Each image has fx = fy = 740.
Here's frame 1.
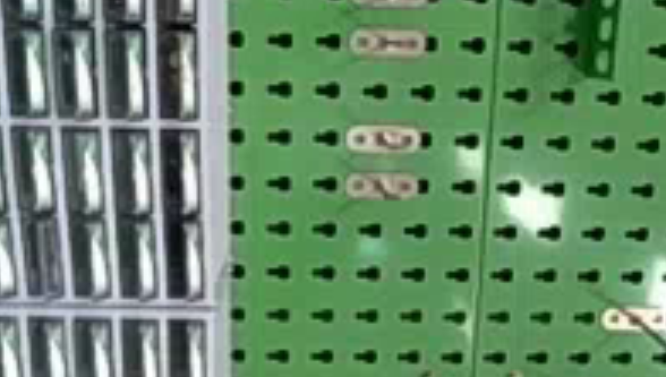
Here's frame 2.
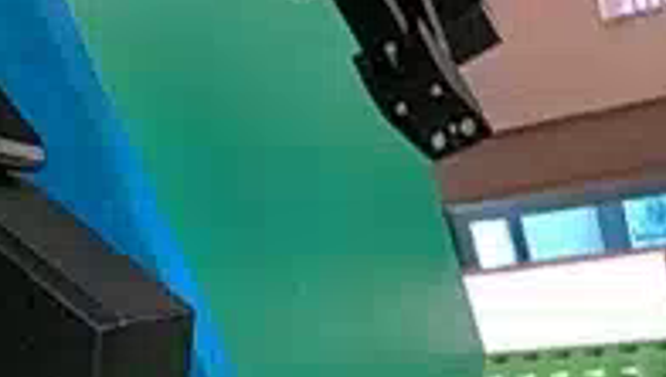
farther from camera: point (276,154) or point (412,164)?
point (412,164)
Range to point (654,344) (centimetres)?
108.2
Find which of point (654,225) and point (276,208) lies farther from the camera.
point (654,225)
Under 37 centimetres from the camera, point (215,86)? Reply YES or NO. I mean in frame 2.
NO
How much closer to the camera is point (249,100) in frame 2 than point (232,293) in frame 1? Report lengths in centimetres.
13.4
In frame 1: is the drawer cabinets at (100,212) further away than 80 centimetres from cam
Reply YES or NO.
NO
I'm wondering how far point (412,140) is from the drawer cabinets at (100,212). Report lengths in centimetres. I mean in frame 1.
33.1
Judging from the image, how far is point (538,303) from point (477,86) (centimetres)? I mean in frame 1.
25.4
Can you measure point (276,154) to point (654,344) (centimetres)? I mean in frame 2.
70.6
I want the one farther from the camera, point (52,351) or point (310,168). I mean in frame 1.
point (310,168)
